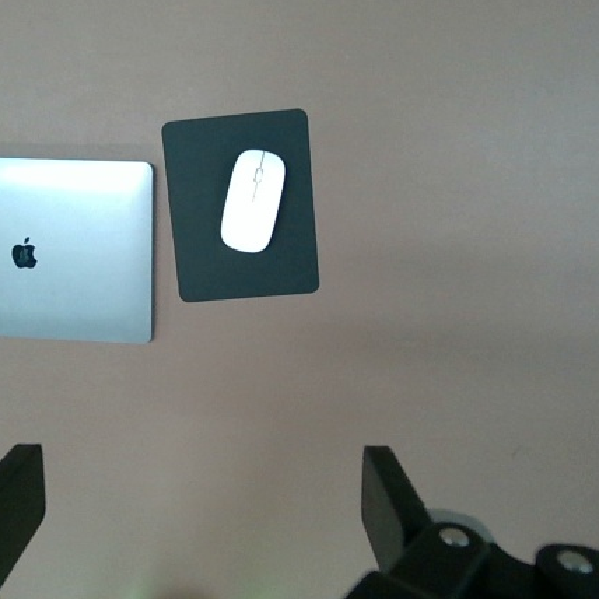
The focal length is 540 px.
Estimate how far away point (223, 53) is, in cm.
59.6
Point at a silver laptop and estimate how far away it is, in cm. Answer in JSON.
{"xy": [23, 248], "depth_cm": 63.3}
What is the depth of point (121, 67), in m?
0.60
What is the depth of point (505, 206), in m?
0.61
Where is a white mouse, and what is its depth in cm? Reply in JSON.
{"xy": [258, 172], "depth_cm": 59.1}
